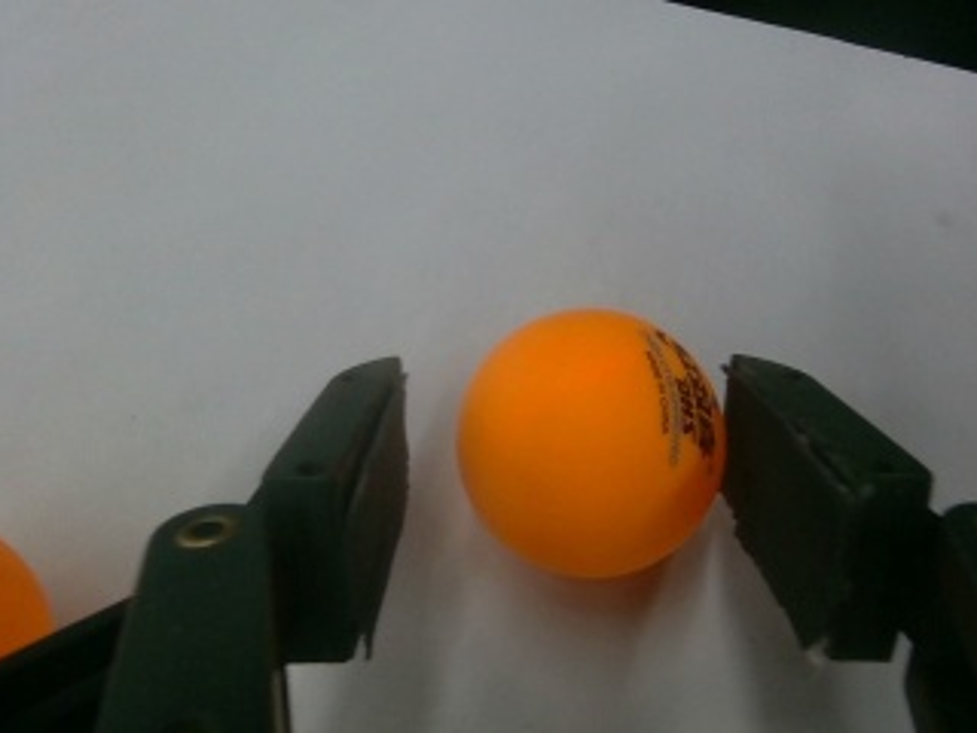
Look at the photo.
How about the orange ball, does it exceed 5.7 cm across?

no

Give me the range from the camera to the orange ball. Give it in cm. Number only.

7.5

